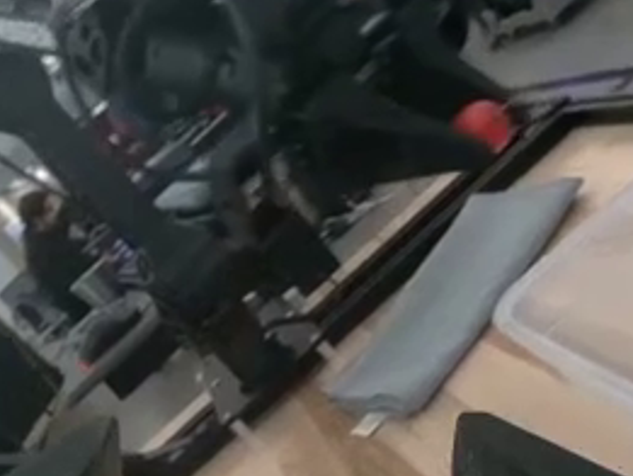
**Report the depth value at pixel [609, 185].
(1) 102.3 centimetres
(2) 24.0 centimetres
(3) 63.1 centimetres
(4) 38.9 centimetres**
(3)

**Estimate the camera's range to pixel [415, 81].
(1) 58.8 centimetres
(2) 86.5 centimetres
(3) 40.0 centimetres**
(3)

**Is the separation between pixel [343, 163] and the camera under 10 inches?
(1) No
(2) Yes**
(1)

